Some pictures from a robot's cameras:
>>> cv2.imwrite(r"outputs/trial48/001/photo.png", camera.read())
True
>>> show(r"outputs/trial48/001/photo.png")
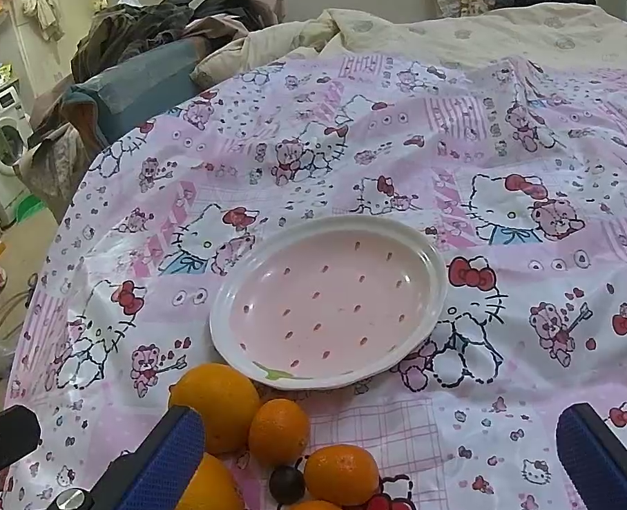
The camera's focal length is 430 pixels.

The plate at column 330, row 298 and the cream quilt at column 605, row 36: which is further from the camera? the cream quilt
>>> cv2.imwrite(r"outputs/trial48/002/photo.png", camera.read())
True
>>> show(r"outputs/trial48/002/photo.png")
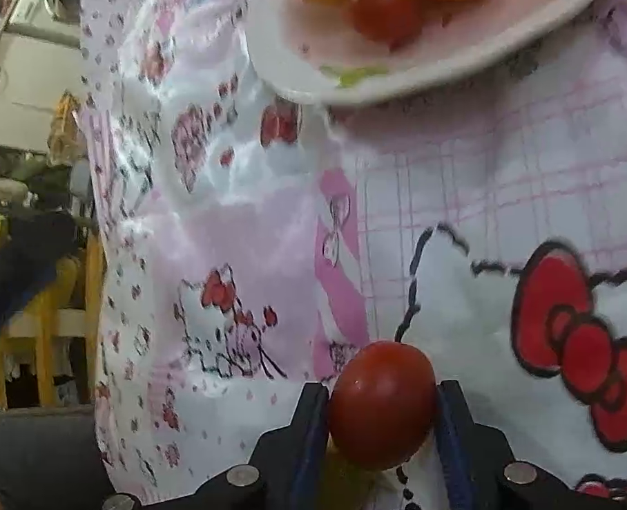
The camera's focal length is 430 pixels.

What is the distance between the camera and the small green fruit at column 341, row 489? 4.8 inches
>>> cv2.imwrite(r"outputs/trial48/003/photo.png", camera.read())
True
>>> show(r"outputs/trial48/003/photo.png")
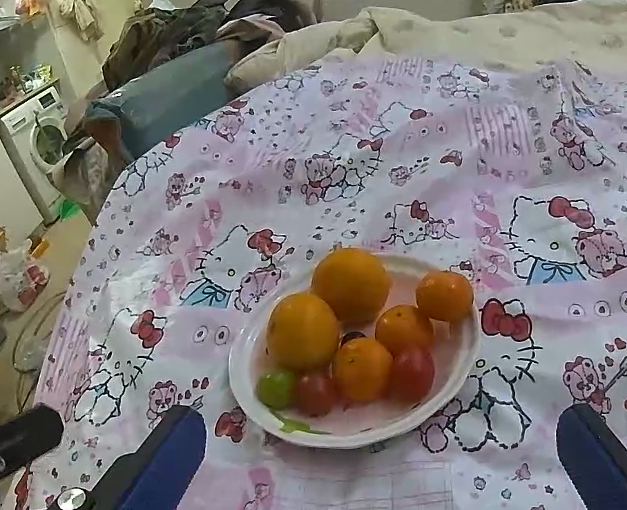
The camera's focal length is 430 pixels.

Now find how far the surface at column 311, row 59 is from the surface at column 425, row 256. 27.9 inches
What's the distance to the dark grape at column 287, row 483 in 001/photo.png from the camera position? 9.3 inches
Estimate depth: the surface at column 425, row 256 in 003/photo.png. 15.6 inches
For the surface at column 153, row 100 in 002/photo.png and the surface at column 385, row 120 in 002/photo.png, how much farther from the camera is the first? 4.4 inches
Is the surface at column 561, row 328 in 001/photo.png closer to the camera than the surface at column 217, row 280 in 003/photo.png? yes
